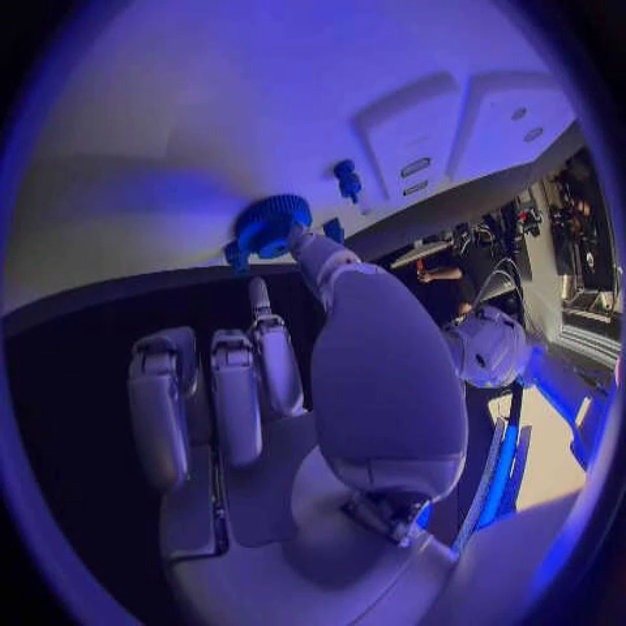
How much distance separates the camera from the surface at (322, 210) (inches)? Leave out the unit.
6
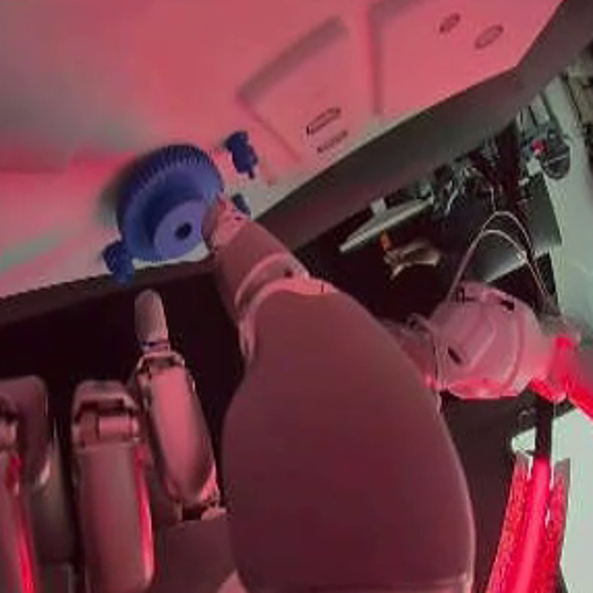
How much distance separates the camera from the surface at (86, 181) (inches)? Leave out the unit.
4
